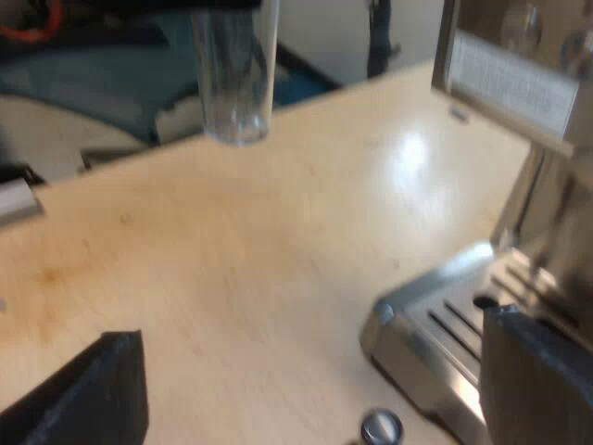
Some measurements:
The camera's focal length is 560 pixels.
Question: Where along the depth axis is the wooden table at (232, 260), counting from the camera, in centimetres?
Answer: approximately 52.3 centimetres

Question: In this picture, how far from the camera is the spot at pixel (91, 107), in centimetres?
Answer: approximately 129.5 centimetres

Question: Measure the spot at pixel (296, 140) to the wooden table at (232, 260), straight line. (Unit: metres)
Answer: approximately 0.214 metres

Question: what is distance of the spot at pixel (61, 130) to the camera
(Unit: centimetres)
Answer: approximately 197.3 centimetres

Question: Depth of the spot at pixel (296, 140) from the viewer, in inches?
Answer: approximately 26.7 inches

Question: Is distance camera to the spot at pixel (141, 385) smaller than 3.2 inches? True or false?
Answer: false

